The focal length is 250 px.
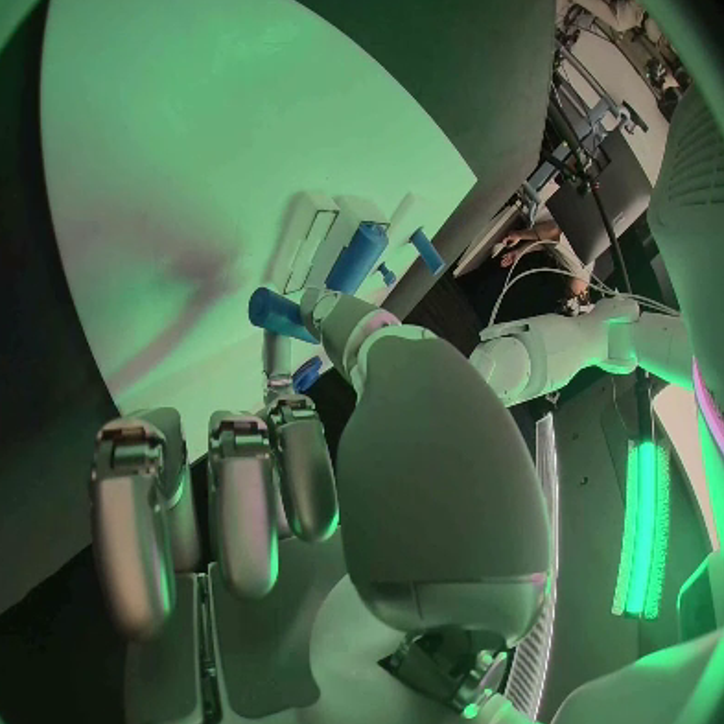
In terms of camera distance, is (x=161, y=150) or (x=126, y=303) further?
(x=126, y=303)

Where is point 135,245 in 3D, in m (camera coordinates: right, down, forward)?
(-0.083, -0.037, 0.065)

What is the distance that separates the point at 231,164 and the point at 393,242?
17.5cm

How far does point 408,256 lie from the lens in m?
0.31

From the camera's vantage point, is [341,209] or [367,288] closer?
[341,209]

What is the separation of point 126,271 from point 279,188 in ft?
0.24

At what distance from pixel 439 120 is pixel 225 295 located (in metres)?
0.17

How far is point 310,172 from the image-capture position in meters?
0.11

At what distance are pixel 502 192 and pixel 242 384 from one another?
0.56m

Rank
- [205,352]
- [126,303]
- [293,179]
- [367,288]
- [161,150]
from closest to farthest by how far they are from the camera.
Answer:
[161,150], [126,303], [293,179], [205,352], [367,288]

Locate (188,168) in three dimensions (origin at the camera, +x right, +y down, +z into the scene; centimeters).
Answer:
(-5.9, -5.7, 6.4)

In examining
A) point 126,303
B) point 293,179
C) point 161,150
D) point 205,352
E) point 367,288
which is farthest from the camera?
point 367,288

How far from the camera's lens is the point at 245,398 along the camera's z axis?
272 mm

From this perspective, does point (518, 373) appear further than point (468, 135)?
Yes

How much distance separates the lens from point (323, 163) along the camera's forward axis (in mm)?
111

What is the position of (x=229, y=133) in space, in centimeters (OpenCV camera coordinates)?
(-4.5, -6.7, 6.7)

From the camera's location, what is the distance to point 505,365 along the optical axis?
1.118 feet

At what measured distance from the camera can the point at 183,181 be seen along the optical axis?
0.07 metres

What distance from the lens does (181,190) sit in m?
0.07

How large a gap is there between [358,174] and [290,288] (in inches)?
2.81

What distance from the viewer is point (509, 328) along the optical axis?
364 millimetres

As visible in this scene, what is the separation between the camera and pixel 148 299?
84 mm

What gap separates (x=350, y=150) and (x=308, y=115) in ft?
0.12
